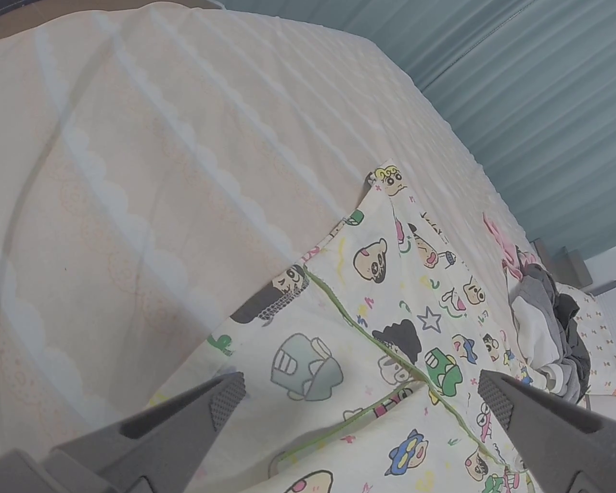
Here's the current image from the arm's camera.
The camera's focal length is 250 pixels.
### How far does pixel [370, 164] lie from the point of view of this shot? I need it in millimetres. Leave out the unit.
307

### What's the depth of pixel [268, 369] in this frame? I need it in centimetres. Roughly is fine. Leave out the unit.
13

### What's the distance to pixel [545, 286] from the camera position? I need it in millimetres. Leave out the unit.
451

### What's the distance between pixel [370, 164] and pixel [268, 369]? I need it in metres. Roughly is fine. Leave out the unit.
0.27

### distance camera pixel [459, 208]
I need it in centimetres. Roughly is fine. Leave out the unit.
45

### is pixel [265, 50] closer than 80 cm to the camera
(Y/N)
Y

